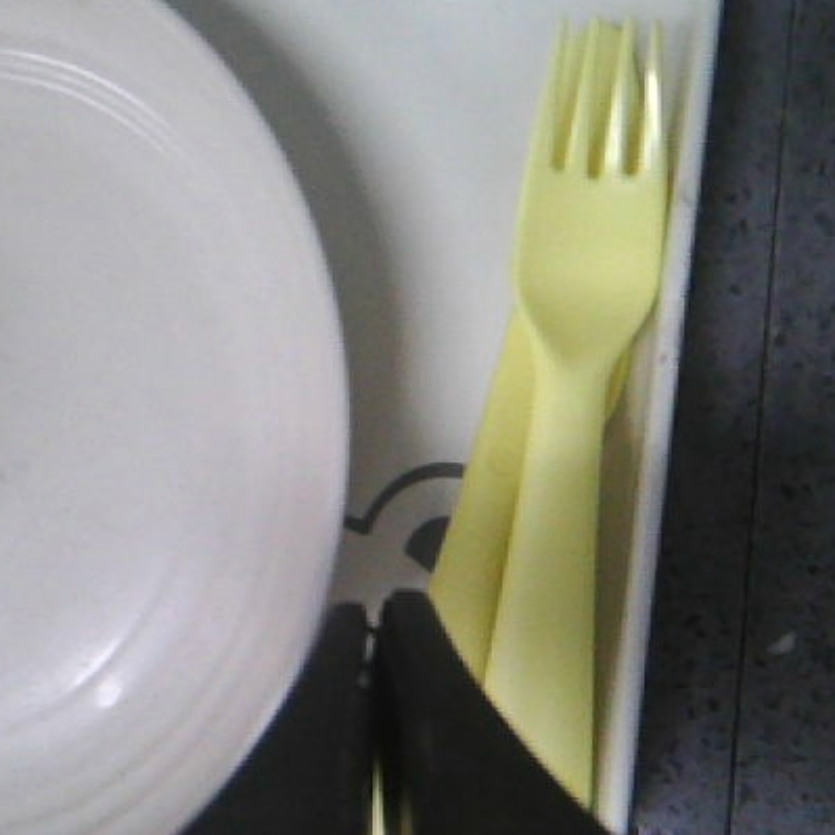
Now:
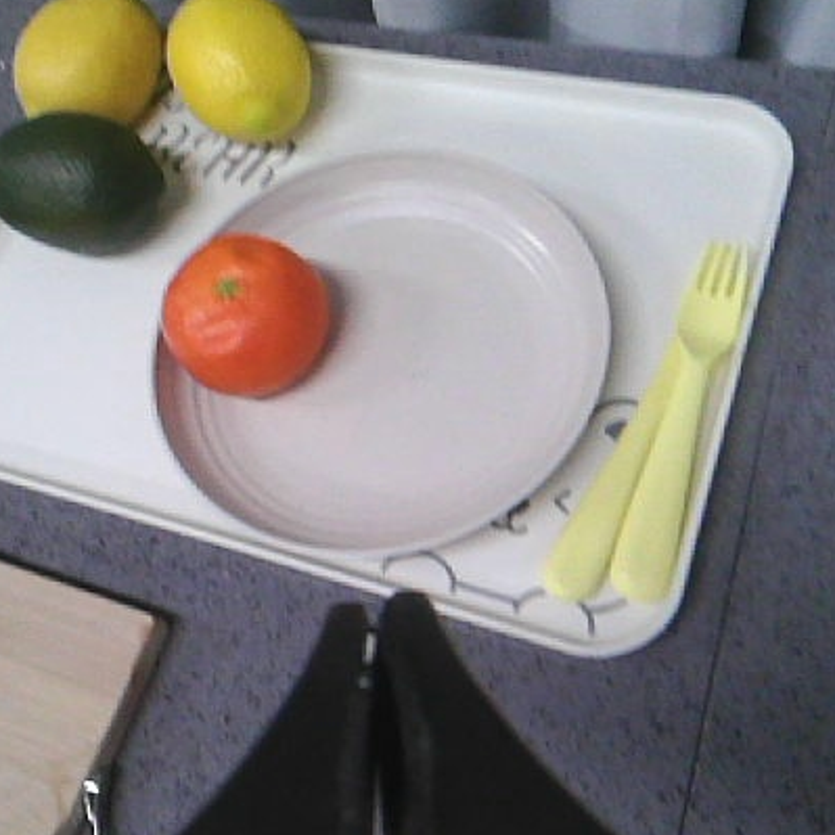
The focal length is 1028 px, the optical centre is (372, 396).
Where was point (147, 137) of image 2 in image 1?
out of view
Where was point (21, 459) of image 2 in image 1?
out of view
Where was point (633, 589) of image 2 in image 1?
out of view
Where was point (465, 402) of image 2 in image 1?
[106, 520]
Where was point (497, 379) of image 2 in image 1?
[160, 456]
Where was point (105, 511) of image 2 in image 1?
out of view
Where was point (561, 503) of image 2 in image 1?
hidden
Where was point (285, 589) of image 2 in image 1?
out of view
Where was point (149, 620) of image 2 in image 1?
out of view
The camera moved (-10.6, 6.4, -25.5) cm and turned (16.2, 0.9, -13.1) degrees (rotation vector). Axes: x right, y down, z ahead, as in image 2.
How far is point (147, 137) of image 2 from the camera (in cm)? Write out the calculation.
Same point in image 1: out of view, so can't triangulate
Estimated depth ≈ 54.2 cm
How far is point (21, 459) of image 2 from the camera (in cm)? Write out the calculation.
Same point in image 1: out of view, so can't triangulate
Estimated depth ≈ 47.2 cm
